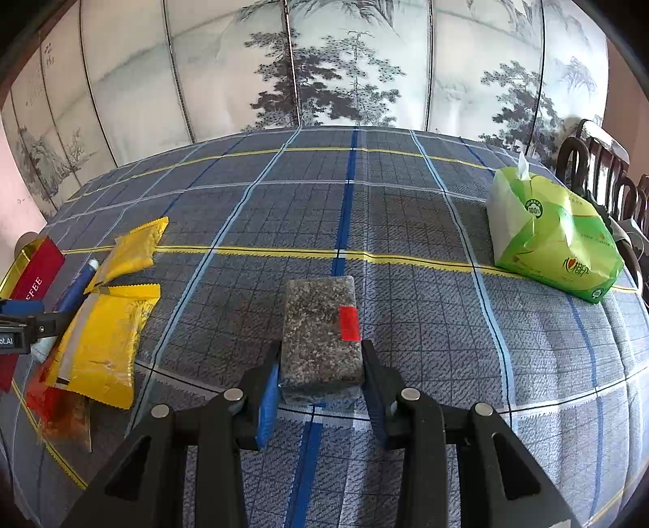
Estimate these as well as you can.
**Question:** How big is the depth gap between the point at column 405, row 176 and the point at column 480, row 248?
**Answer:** 80 mm

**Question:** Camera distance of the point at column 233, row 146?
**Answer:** 372 mm

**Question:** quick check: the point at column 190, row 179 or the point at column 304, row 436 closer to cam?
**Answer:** The point at column 304, row 436

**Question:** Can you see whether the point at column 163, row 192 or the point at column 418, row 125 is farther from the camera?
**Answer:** The point at column 418, row 125

